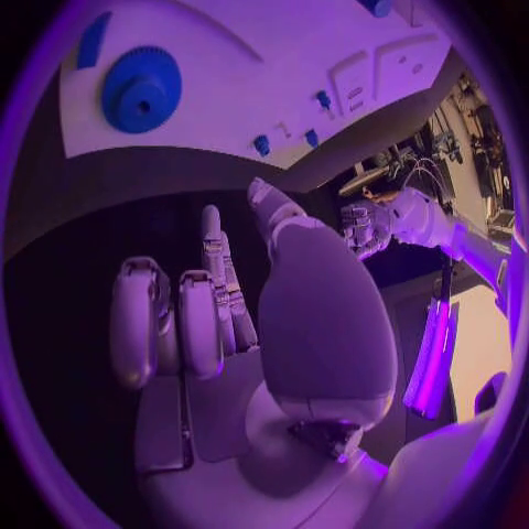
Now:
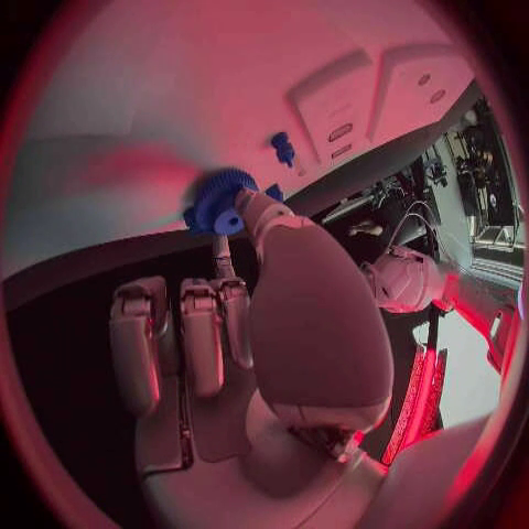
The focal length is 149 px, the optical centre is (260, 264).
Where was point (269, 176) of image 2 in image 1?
[308, 123]
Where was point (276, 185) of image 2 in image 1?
[312, 130]
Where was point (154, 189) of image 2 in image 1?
[253, 109]
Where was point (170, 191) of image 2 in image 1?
[259, 114]
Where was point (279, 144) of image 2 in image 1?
[322, 97]
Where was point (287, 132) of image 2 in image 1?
[325, 91]
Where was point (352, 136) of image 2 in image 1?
[363, 95]
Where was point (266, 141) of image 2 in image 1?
[312, 96]
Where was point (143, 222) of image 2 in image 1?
[231, 136]
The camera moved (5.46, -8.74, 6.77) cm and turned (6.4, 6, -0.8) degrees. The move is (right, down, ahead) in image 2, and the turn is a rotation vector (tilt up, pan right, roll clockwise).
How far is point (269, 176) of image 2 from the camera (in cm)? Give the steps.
Match in image 1: (308, 123)
Lens distortion: too large to triangulate
Depth ~ 15.5 cm
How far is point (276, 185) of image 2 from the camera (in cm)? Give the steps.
Match in image 1: (312, 130)
Lens distortion: too large to triangulate
Depth ~ 17.8 cm
